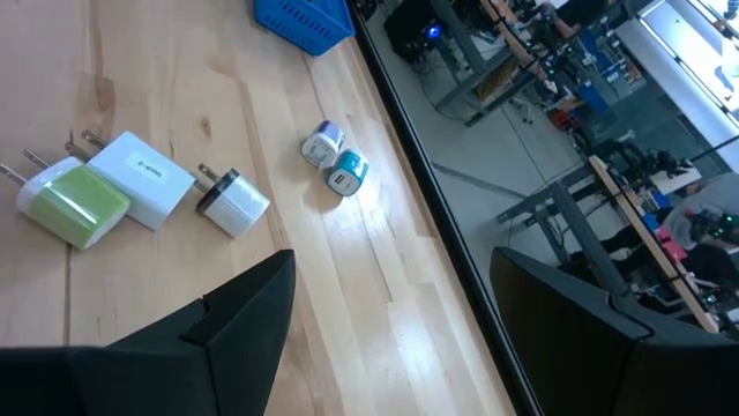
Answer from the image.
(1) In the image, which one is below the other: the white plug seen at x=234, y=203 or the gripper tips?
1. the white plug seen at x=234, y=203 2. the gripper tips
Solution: 2.
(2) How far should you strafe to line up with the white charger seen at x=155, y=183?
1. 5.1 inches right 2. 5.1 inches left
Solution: 2.
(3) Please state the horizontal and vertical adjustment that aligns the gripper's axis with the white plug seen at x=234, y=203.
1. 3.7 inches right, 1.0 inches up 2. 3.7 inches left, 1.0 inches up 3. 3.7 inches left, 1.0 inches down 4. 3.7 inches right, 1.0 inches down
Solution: 3.
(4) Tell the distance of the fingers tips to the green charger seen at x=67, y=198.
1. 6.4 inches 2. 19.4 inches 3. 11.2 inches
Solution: 1.
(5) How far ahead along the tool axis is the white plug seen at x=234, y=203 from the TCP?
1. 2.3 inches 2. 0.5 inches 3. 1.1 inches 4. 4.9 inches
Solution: 4.
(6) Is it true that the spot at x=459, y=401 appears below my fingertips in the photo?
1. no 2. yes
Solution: 2.
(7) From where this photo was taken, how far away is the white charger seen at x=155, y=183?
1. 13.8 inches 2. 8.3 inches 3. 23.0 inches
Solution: 2.
